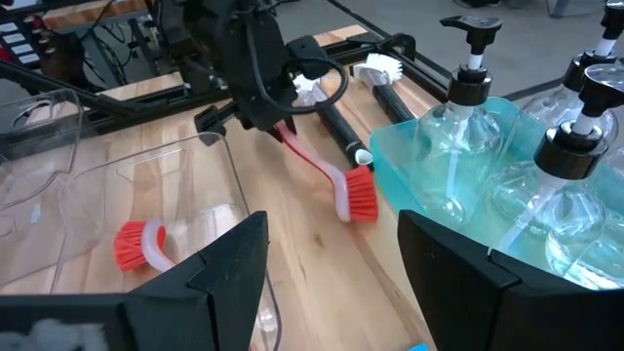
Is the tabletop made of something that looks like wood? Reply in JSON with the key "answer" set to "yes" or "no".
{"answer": "yes"}
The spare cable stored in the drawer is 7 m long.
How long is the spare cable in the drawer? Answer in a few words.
7 m long
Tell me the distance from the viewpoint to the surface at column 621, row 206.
~28.3 centimetres.
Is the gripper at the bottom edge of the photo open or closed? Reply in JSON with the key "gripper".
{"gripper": "open"}
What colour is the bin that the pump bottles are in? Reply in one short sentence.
The bin is teal.
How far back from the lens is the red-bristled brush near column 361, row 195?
~35.3 centimetres.
